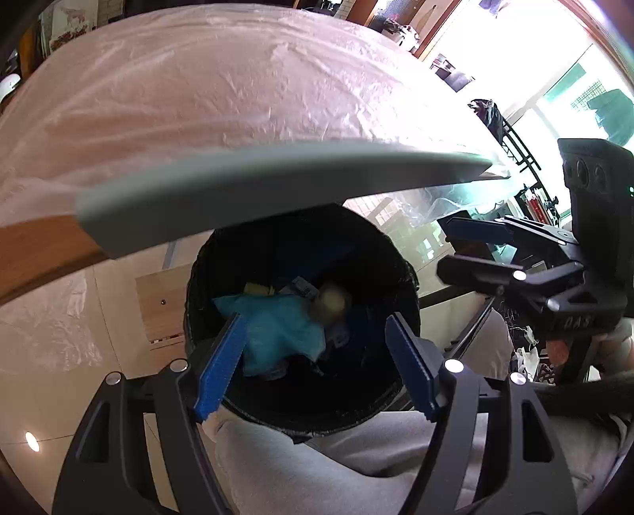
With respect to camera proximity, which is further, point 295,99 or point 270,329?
point 270,329

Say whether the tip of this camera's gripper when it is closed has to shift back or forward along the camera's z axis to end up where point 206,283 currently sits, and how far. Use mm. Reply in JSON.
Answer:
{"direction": "forward", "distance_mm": 70}

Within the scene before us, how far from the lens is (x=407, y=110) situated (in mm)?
182

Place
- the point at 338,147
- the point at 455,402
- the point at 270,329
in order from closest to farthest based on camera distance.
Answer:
the point at 455,402
the point at 338,147
the point at 270,329

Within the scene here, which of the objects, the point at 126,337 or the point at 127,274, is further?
the point at 127,274

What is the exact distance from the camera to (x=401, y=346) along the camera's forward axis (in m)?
0.094

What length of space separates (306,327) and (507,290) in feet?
0.753

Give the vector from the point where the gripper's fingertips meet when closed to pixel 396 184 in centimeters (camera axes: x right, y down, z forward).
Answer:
(5.0, -8.0, 0.6)

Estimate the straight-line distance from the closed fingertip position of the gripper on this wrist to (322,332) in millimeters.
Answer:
179

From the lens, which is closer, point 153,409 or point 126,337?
point 153,409

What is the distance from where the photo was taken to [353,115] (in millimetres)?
143

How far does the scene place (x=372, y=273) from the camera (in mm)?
296

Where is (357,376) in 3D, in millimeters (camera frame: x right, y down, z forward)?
(52, 141, 265)

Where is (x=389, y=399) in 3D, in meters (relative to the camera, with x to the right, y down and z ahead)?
(0.071, 0.134, 0.195)

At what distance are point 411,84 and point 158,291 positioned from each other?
1.668 feet

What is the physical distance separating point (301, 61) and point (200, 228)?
172 mm

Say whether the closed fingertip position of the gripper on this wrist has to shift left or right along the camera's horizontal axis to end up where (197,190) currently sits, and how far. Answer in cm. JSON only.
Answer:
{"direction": "left", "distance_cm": 3.8}

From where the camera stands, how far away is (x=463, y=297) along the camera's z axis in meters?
1.229

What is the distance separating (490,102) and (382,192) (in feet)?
6.949

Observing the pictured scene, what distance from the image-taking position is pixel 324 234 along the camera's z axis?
29.5 centimetres

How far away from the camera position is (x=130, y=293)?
709 mm

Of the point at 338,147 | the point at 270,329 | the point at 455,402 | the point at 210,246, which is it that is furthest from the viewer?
the point at 270,329

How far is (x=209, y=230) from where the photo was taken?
0.319ft

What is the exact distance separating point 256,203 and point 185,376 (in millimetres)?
71

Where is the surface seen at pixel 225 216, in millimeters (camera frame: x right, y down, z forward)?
(-37, -17, 94)

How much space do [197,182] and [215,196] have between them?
0.035 ft

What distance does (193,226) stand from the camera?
3.49 inches
